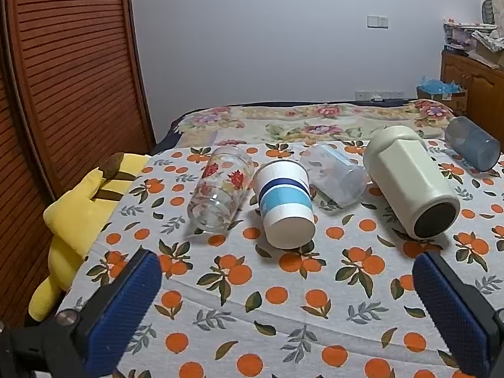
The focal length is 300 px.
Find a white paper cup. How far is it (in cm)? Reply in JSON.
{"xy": [281, 186], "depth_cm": 32.3}
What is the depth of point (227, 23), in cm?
198.7
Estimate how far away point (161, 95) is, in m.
2.218
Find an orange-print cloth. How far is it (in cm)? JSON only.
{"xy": [262, 349], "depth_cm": 21.4}
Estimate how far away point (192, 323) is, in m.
0.234
